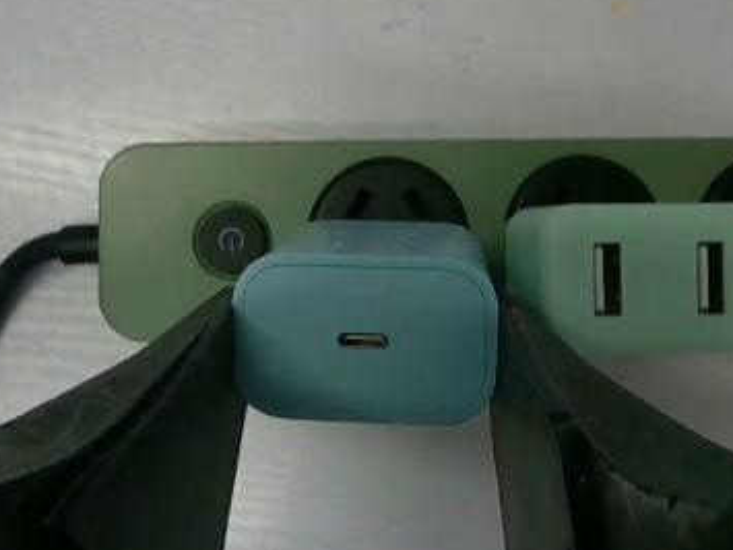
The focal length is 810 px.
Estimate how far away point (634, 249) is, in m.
0.135
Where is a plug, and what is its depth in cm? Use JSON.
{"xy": [624, 278], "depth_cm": 13.5}
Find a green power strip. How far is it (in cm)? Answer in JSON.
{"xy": [157, 187], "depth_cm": 18.1}
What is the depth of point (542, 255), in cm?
13.9
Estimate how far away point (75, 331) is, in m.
0.206
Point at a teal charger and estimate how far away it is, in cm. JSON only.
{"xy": [368, 319], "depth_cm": 12.7}
